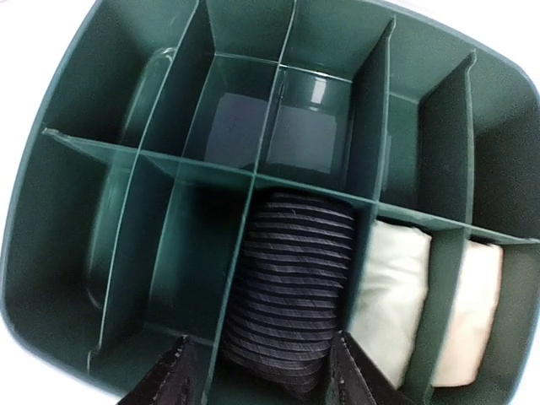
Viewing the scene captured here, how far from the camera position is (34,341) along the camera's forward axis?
0.10 metres

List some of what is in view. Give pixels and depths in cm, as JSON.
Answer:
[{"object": "white roll", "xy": [473, 312], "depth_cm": 13.7}, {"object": "green divided tray", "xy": [50, 278], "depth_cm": 14.5}, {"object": "dark striped rolled underwear", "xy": [295, 287], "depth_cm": 12.9}, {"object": "cream roll", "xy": [393, 283], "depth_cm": 14.9}]

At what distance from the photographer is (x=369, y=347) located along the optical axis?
14.3 centimetres

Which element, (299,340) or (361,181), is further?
(361,181)

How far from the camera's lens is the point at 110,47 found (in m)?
0.16

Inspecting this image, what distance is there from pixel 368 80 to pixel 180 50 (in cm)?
11.9

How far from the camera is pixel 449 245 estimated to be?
14.2 cm

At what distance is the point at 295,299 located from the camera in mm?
128

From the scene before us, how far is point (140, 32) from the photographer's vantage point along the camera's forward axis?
0.18 metres

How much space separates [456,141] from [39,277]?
0.885 ft

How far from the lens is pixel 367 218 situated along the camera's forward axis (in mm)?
135

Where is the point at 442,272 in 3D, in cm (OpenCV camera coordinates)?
(10.3, 4.0, 14.2)

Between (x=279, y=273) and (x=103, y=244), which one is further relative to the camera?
(x=103, y=244)

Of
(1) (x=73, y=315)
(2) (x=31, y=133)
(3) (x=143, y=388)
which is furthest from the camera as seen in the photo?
(1) (x=73, y=315)

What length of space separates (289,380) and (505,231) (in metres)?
0.17

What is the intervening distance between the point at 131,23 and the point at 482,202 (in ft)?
0.95

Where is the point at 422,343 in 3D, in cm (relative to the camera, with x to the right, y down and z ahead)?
(9.3, 8.2, 13.9)

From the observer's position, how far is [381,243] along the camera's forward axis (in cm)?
15.5
